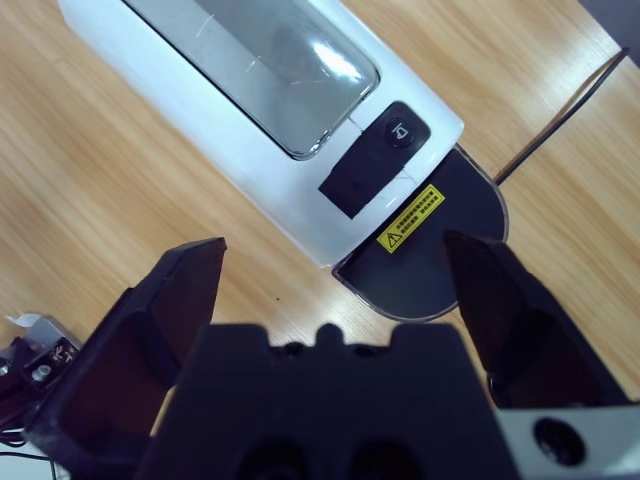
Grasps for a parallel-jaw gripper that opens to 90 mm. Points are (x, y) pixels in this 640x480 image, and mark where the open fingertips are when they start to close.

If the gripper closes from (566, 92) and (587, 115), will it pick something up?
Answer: Yes

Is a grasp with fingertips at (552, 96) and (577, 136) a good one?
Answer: Yes

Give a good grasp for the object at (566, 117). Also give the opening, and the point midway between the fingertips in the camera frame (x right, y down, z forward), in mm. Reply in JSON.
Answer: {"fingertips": [[568, 95], [584, 113]], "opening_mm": 28, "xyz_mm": [283, -171, 331]}

